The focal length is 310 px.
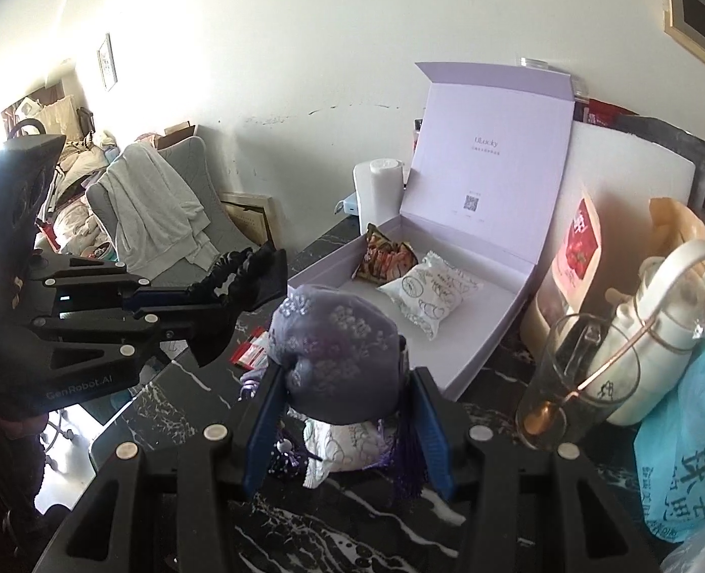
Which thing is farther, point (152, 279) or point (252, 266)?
point (152, 279)

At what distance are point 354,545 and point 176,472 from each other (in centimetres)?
20.8

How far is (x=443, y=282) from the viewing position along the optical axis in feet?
1.161

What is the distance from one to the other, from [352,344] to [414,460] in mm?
64

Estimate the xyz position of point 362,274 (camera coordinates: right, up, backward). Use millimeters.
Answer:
(14, 17, -430)

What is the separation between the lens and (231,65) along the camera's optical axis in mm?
744

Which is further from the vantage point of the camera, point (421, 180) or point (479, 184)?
point (421, 180)

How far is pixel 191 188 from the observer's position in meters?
0.916

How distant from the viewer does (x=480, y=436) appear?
0.073 meters

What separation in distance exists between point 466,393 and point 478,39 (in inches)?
23.59

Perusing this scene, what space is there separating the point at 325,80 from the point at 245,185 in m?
0.538

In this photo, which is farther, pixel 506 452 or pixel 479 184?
pixel 479 184

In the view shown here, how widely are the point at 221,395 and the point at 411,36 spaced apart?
707 mm

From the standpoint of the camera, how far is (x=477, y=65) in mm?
307

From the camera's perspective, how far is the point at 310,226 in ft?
3.195

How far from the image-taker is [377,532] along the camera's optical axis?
19.4 centimetres

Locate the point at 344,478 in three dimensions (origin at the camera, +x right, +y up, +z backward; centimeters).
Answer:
(-0.7, -16.8, -23.6)

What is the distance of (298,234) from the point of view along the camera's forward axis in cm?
103.8

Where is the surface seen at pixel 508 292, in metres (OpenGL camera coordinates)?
(0.213, -0.008, -0.389)

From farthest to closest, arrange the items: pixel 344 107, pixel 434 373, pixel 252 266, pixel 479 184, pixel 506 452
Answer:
pixel 344 107, pixel 479 184, pixel 434 373, pixel 252 266, pixel 506 452

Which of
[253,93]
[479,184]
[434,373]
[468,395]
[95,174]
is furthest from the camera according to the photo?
[95,174]

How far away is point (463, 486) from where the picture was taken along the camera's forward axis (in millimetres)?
63

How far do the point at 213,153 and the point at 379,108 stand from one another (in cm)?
73.9
